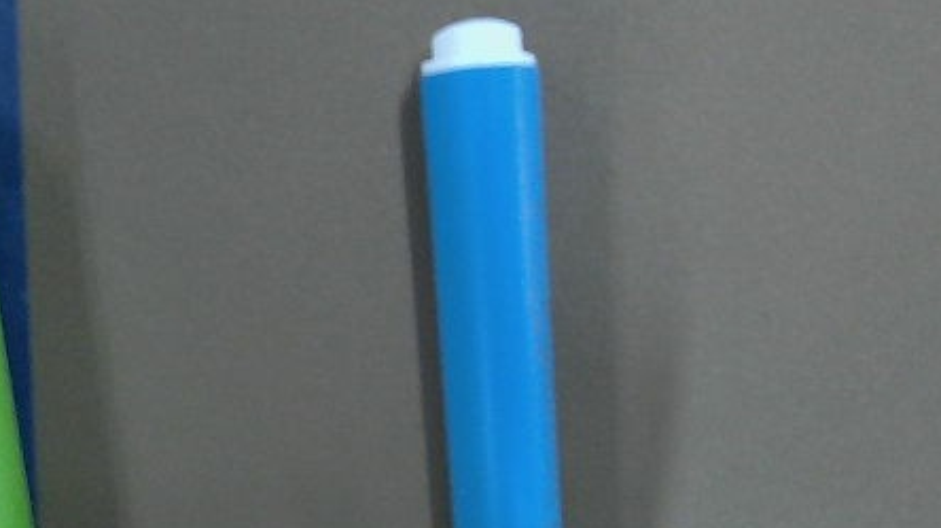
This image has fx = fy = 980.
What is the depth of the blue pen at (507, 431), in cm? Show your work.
Physical span ~ 1.5 cm
Endpoints: (447, 435), (557, 429)
Span in pixels = sqrt((557 - 447)**2 + (435 - 429)**2) = 110 px
Depth = focal length * physical span / span in pixels = 980 * 1.5 / 110 = 13.4 cm
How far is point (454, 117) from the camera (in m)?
0.125
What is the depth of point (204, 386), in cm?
14.3
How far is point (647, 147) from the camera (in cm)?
14.1
